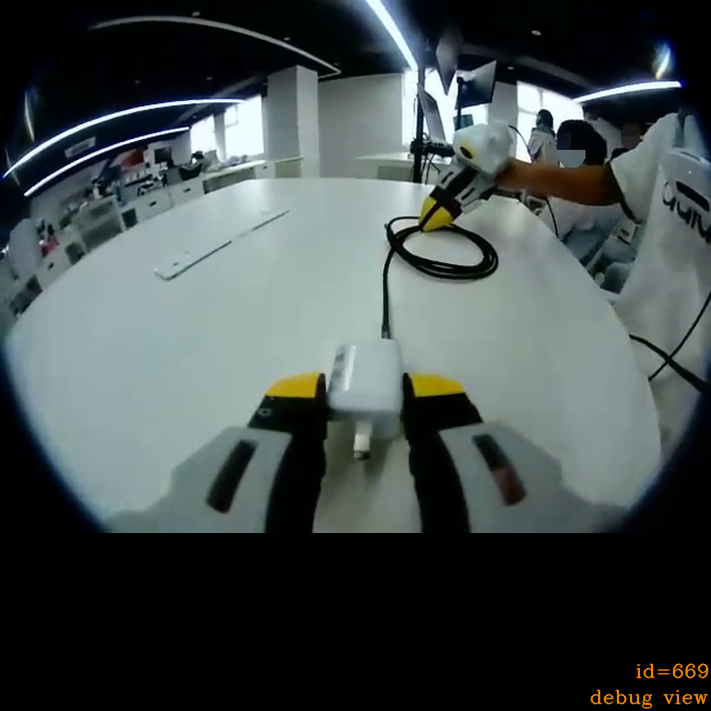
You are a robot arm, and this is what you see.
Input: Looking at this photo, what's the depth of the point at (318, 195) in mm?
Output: Roughly 612mm
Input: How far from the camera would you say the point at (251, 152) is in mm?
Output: Roughly 4759mm
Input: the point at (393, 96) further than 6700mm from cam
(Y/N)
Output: N
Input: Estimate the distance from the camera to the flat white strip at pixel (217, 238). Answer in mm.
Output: Roughly 362mm
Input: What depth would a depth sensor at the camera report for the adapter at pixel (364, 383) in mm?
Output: Roughly 93mm
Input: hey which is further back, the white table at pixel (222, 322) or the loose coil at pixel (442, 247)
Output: The loose coil
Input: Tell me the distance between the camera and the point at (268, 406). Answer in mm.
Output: Roughly 71mm
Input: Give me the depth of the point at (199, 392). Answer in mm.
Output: Roughly 116mm
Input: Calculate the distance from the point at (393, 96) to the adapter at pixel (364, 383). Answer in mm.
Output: Roughly 5372mm
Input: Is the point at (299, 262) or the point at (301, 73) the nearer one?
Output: The point at (299, 262)
